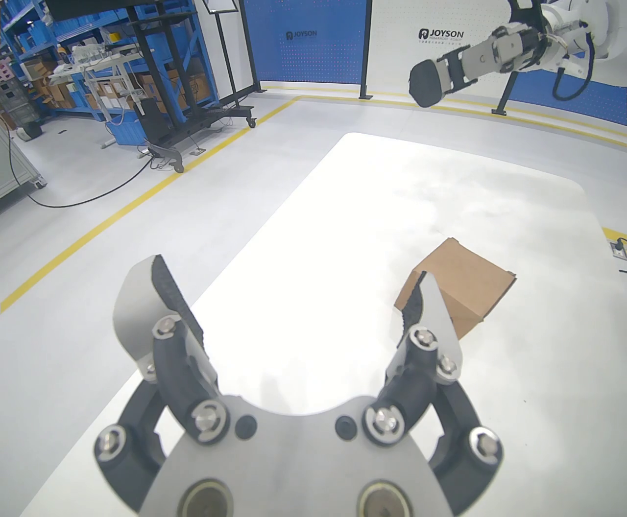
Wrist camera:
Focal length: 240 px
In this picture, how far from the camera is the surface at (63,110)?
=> Maybe 138.9 in.
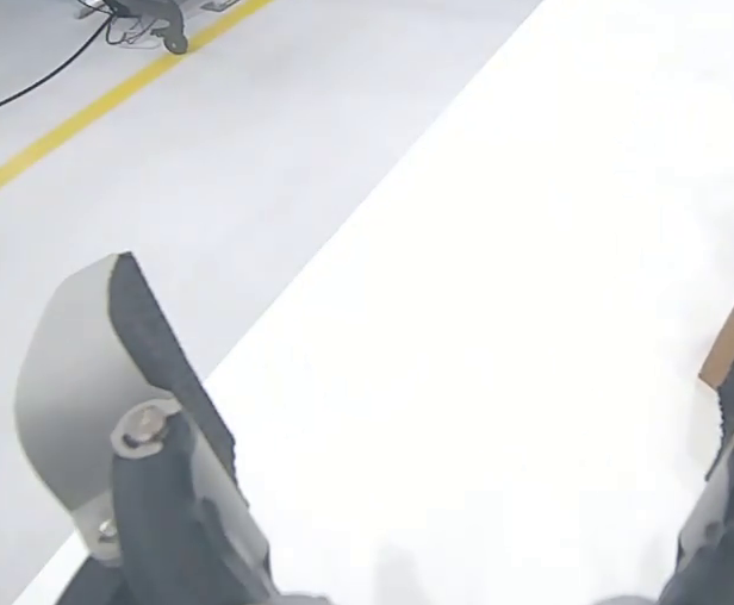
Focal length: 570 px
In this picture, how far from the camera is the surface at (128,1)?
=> Maybe 78.1 in.
